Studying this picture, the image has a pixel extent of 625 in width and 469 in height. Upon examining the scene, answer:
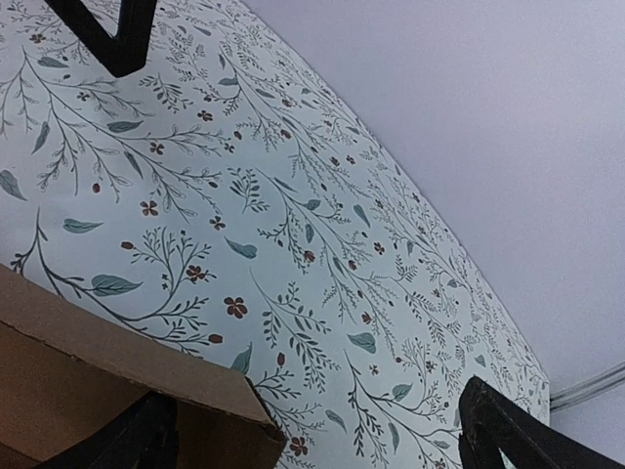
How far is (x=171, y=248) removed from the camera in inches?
8.38

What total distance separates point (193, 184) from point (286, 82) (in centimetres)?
28.9

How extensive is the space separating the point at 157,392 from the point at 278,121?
1.175 ft

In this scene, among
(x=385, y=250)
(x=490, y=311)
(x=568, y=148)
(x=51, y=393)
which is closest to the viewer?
(x=51, y=393)

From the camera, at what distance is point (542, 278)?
1.618ft

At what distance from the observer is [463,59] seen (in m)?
0.442

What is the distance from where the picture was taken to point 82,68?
235mm

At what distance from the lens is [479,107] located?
45.9cm

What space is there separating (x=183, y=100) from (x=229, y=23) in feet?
0.925

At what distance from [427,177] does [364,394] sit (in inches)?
15.98

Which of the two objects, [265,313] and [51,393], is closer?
[51,393]

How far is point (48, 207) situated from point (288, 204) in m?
0.210

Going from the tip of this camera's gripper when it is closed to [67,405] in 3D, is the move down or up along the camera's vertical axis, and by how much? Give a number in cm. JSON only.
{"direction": "down", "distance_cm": 2.4}

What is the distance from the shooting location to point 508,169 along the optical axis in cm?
46.9

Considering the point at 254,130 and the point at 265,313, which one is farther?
the point at 254,130

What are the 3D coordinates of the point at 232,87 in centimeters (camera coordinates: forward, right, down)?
(37.0, -9.8, -17.5)

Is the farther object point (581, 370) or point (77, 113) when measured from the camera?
point (581, 370)

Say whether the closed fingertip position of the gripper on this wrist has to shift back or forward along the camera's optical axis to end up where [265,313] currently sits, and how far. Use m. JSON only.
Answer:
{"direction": "forward", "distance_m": 0.140}

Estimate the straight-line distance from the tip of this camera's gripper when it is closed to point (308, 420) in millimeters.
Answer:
135

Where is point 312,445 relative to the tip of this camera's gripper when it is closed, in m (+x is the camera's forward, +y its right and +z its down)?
(0.101, -0.002, 0.091)

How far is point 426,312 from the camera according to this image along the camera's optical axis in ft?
1.201

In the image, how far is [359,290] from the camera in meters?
0.312

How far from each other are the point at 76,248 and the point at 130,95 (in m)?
0.167

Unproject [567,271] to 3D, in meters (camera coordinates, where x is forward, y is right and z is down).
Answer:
(0.463, 0.444, 0.068)

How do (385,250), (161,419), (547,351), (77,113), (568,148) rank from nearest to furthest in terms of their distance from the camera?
(161,419), (77,113), (385,250), (568,148), (547,351)

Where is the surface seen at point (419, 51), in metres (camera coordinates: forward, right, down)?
(0.471, 0.173, -0.296)

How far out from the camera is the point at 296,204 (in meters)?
0.323
